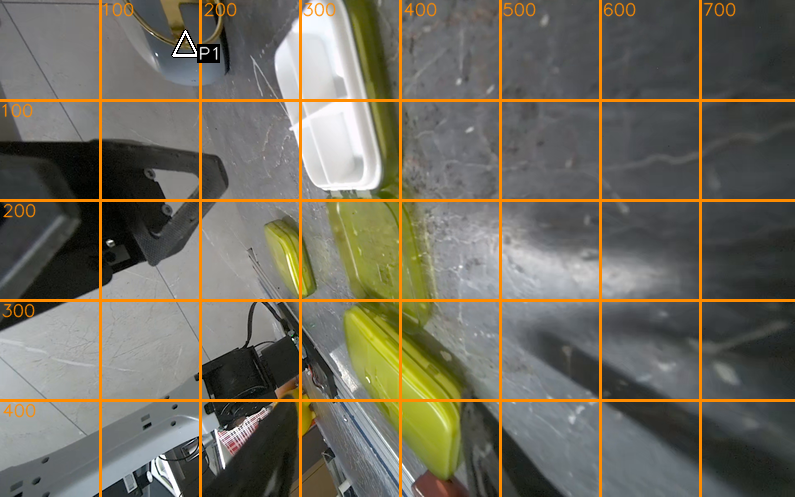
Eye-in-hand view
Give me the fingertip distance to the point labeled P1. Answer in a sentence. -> It's 268 mm.
